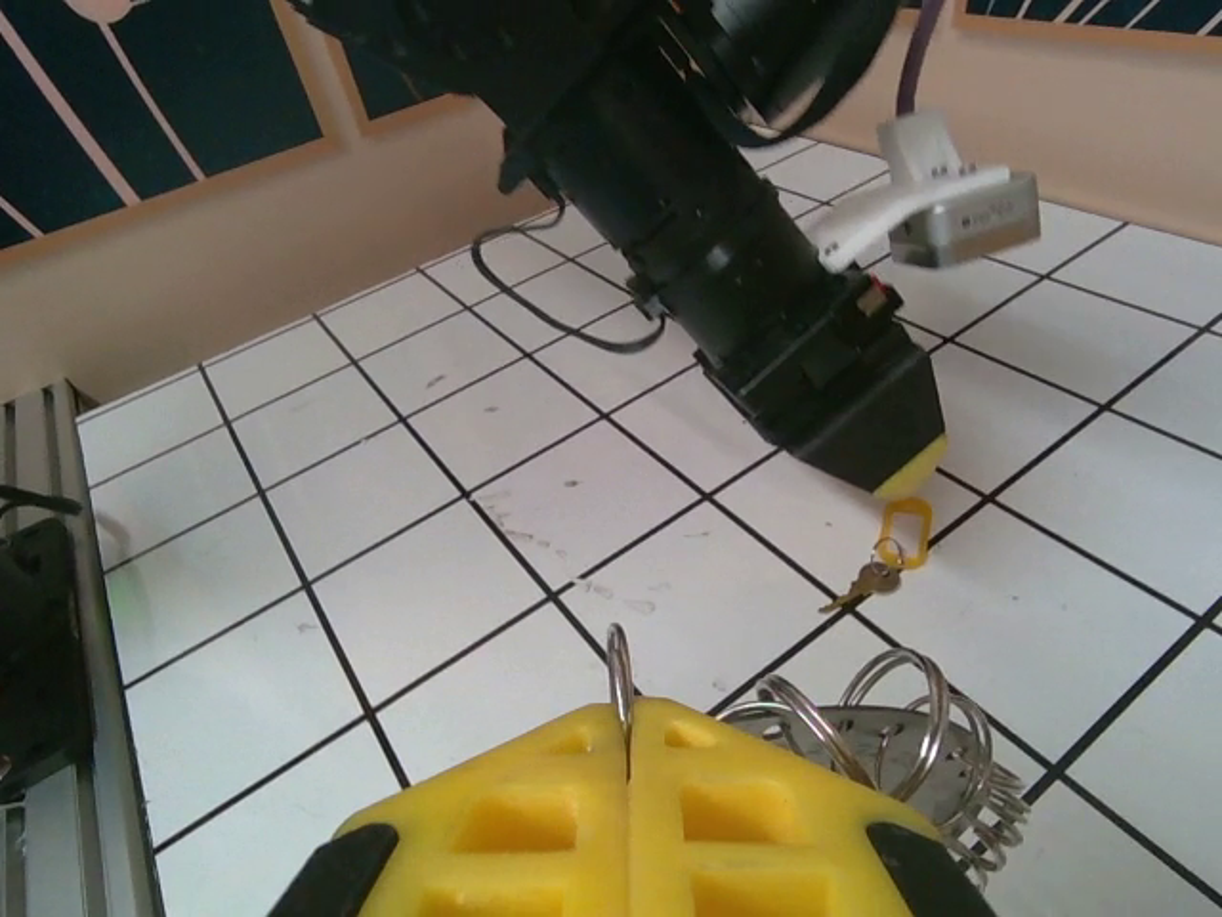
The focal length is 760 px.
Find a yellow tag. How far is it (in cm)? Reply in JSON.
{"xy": [892, 554], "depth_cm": 35.9}
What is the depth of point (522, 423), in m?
0.486
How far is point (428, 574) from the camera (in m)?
0.402
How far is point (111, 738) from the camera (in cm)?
35.4
